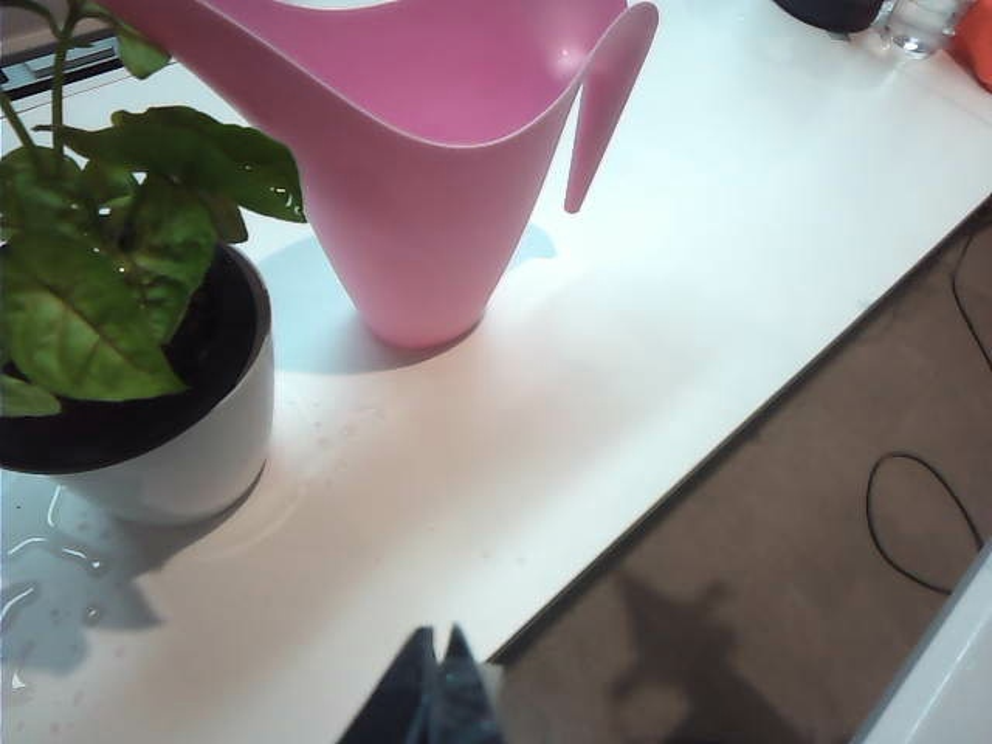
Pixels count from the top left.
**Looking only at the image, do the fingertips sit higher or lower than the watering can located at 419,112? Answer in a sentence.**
The fingertips are lower in the image.

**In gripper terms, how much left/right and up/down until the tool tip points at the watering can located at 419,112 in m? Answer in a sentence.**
You point straight at the watering can located at 419,112 after moving 0.047m left and 0.013m up.

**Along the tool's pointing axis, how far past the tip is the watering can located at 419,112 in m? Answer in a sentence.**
The forward offset of the watering can located at 419,112 from the gripper's fingertips along the gripper's pointing direction is 0.369m.

